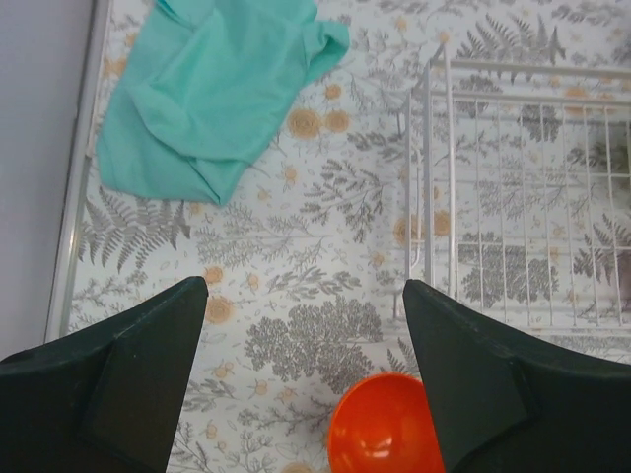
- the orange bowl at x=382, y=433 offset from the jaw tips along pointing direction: 9 millimeters.
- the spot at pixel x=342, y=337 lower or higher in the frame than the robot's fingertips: Lower.
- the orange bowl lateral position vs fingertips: 70 millimeters to the right.
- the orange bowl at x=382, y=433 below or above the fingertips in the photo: Below.
